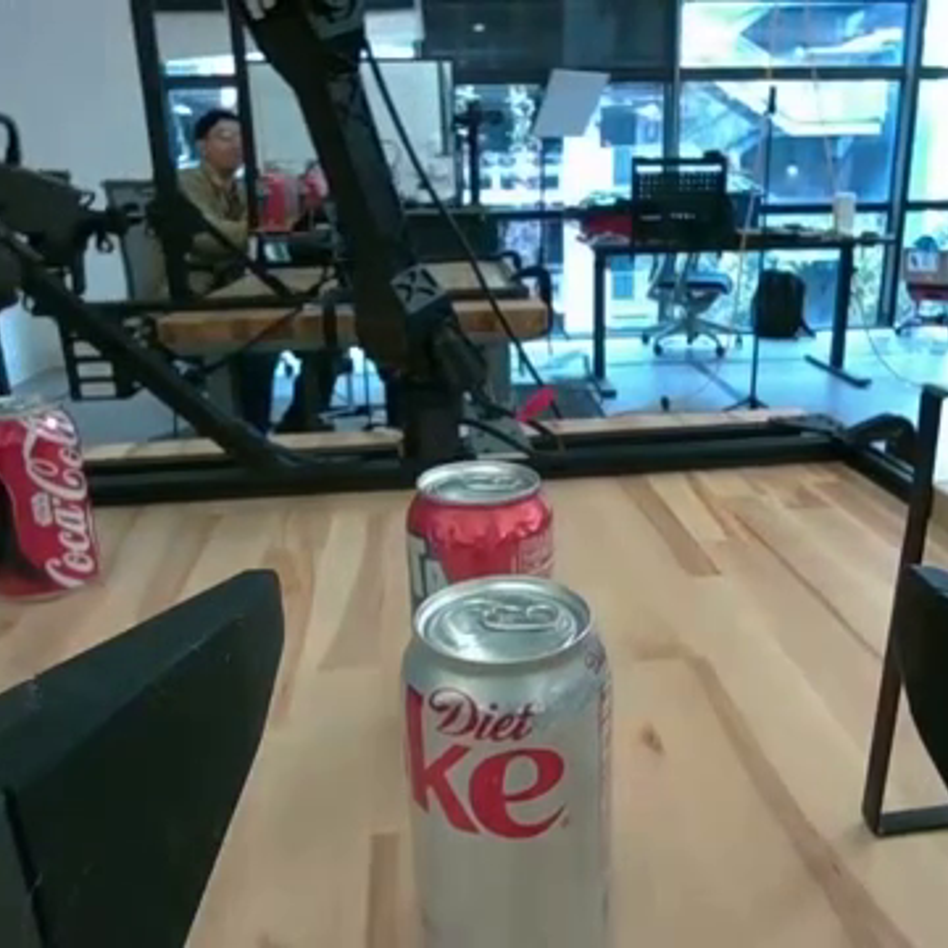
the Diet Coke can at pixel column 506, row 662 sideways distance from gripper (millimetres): 16 left
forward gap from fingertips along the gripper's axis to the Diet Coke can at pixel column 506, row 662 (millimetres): 105
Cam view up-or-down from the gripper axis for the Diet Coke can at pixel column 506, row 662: down
